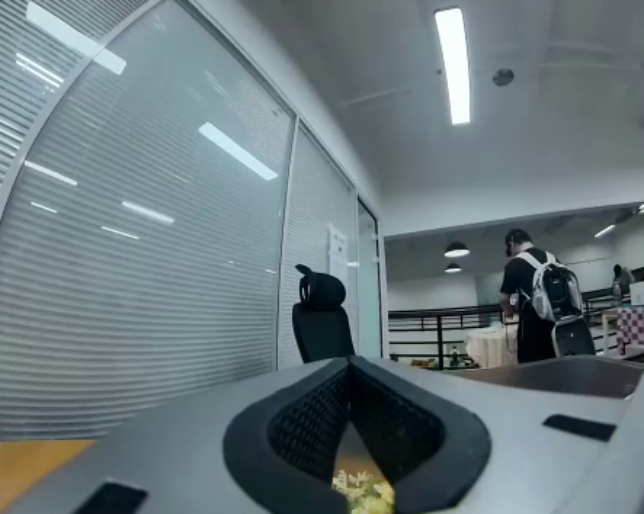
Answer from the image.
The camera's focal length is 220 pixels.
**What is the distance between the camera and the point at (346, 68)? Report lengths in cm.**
roughly 199.9 cm

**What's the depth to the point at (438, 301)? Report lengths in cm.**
roughly 534.8 cm

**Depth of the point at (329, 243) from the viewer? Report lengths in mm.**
roughly 1656 mm

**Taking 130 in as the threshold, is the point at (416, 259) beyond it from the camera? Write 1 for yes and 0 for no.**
1

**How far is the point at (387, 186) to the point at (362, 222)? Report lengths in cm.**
roughly 119.5 cm

